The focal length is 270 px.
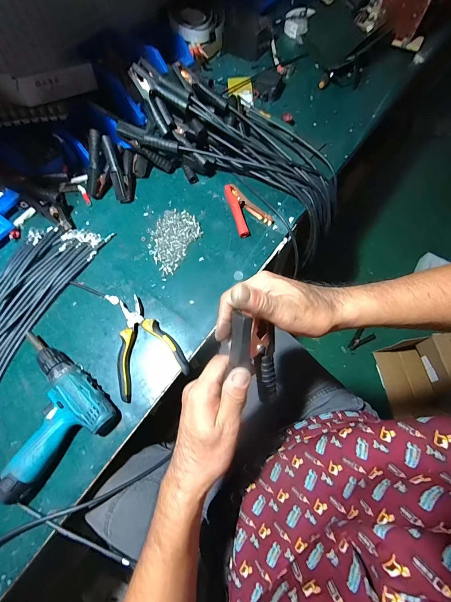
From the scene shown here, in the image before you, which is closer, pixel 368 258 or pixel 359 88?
pixel 359 88

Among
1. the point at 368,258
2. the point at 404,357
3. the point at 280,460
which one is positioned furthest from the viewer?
the point at 368,258

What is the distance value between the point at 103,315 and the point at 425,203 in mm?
2025

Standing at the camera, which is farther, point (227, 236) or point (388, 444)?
point (227, 236)

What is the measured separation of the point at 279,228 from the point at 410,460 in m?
0.498

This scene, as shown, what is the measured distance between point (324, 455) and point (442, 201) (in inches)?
80.01

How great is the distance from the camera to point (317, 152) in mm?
690

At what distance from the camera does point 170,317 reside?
56.3 cm

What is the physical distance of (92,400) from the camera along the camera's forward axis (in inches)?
18.31

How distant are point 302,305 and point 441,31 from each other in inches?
56.12

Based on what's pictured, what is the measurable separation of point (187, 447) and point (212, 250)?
427mm

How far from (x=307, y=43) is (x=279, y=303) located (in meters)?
1.043

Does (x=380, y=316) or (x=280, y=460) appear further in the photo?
(x=280, y=460)

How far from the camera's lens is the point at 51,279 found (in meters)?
0.589

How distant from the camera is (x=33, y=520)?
0.442m

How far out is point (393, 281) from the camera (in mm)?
277

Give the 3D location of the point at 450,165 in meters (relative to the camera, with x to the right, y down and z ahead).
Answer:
(1.379, -0.829, 1.666)

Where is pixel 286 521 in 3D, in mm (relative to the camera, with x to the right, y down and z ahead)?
(68, 246, 304)

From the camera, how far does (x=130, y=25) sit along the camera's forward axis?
2.451ft

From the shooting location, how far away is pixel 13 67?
61.9cm

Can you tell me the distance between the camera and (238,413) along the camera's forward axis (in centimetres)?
27.7

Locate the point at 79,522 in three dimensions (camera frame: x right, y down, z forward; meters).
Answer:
(-0.258, 0.391, 0.481)

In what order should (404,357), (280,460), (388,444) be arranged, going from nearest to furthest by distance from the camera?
(388,444) < (280,460) < (404,357)
